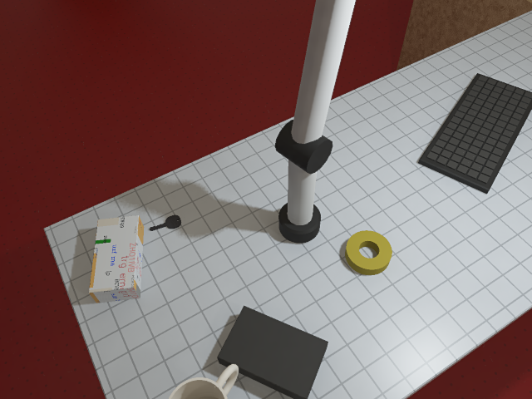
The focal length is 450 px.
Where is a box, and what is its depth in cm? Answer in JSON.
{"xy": [117, 259], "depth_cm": 70.1}
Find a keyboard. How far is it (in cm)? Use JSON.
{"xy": [479, 132], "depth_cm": 87.1}
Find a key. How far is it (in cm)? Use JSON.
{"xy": [169, 223], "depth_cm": 78.1}
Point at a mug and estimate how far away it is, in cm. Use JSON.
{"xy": [207, 386], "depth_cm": 57.0}
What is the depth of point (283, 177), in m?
0.839
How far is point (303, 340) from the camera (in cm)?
62.7
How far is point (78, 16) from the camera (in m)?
2.584
